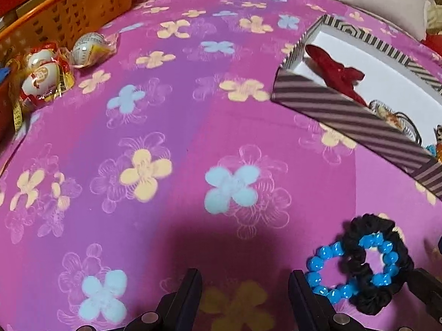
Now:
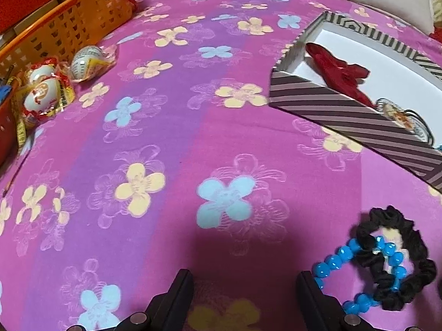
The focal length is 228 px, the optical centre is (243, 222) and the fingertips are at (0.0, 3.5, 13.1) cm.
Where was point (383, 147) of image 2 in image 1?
[376, 145]
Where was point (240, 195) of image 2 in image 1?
[245, 182]
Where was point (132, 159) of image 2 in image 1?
[137, 145]
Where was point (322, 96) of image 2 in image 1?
[322, 95]
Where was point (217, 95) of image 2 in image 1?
[220, 88]
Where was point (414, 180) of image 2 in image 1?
[402, 176]
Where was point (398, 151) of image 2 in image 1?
[390, 149]
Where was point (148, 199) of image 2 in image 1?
[154, 184]
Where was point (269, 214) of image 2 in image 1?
[274, 201]
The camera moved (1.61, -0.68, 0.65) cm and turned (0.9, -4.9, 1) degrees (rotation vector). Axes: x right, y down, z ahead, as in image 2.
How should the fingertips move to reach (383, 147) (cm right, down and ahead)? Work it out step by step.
In image 1: (376, 145)
Lens distortion: large, but it mostly cancels out here
Without the rotation = (376, 145) rotated by (-0.9, 4.9, -1) degrees = (401, 142)
Parallax in x = 401 − 383 = 18 px
Pixels from centre = 401 − 243 = 158 px
Depth = (focal length × move right − pixels from centre × move ahead) / parallax = (228 × 1.61 − 158 × 0.65) / 18 = (367.08 − 102.7) / 18 = 264.38 / 18 = 14.7 cm
Right of the camera ≈ 10.9 cm
Down from the camera ≈ -5.8 cm
From the fingertips = (right, down, depth) − fingertips = (10.9, -5.8, 14.7) − (0.0, 3.5, 13.1) = (10.9, -9.3, 1.6) cm
Between the fingers? no
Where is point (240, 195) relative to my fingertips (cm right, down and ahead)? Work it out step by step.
In image 1: (245, 182)
Lens distortion: small
Without the rotation = (245, 182) rotated by (-0.9, 4.9, -1) degrees = (264, 185)
Parallax in x = 264 − 240 = 24 px
Pixels from centre = 264 − 243 = 21 px
Depth = (focal length × move right − pixels from centre × move ahead) / parallax = (228 × 1.61 − 21 × 0.65) / 24 = (367.08 − 13.65) / 24 = 353.43 / 24 = 14.7 cm
Right of the camera = (x − centre x) × depth / focal length = (240 − 243) × 14.7 / 228 = -0.2 cm
Down from the camera = (y − centre y) × depth / focal length = (195 − 222) × 14.7 / 228 = -1.7 cm
From the fingertips = (right, down, depth) − fingertips = (-0.2, -1.7, 14.7) − (0.0, 3.5, 13.1) = (-0.2, -5.2, 1.6) cm
Between the fingers? no
